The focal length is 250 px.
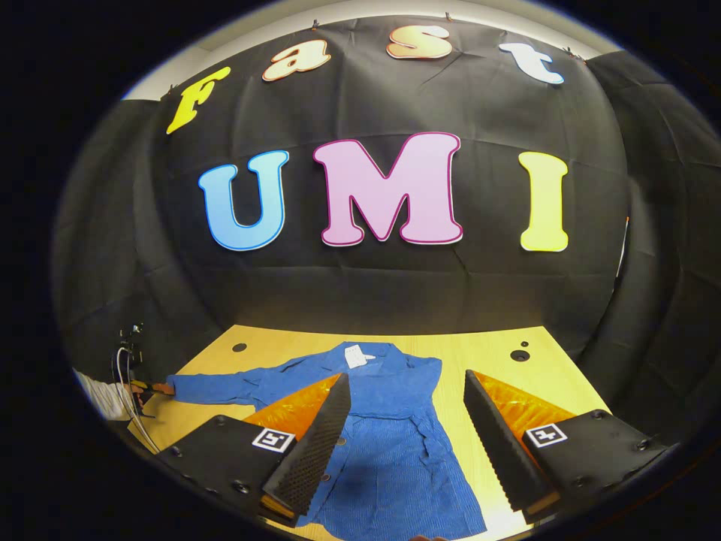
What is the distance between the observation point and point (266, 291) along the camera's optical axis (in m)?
0.758

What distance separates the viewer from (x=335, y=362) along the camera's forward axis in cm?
61.3

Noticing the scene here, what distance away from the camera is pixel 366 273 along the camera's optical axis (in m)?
0.657

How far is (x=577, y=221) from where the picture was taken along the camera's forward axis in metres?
0.458

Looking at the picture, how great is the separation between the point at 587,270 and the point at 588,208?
0.222 m

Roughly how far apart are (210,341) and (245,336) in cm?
27.0

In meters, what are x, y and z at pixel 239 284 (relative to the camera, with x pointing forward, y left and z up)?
(0.769, 0.427, -0.051)

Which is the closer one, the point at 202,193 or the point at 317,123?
the point at 317,123

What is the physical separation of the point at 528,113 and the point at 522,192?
0.951 feet

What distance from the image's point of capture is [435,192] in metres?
0.528

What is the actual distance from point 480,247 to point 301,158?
1.811 ft

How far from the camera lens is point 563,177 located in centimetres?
43.2

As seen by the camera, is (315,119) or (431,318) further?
(431,318)

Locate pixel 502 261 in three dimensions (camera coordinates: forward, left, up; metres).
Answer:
(0.556, -0.372, 0.031)

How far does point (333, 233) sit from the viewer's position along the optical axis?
2.073ft

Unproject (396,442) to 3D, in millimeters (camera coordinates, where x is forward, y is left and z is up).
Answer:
(311, -47, -338)

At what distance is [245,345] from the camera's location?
72.6cm

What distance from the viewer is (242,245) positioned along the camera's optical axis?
0.709 m

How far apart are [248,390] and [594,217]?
112.5cm

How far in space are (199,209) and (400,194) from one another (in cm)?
70.2

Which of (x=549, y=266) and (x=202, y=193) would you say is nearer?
(x=549, y=266)
